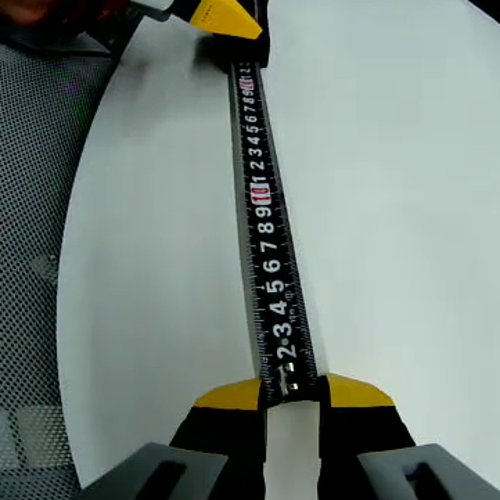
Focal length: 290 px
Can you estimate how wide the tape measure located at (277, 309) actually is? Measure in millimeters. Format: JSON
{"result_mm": 22}
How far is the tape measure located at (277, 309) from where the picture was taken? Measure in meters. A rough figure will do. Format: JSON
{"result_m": 0.12}
